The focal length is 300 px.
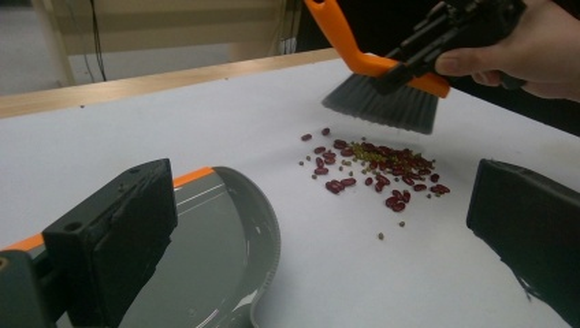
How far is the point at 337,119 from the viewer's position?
411 millimetres

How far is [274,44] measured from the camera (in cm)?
181.5

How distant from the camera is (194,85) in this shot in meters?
0.434

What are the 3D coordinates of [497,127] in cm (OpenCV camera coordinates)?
(33.5, -5.7, 47.2)

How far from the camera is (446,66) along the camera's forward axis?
266mm

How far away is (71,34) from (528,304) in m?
1.612

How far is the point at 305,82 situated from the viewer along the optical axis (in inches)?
19.82

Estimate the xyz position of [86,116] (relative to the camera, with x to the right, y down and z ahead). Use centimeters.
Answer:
(-22.7, -5.2, 33.1)

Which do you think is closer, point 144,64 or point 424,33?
point 424,33

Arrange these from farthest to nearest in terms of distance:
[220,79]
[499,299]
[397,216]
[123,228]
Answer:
[220,79] > [397,216] > [499,299] > [123,228]

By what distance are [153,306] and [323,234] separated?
0.435ft

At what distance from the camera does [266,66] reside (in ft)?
1.895

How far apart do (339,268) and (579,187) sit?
34.9 cm

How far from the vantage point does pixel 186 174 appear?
276mm

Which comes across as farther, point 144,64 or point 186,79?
point 144,64

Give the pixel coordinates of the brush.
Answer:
[382,103]

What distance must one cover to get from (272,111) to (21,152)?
0.879ft

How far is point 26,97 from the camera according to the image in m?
0.370
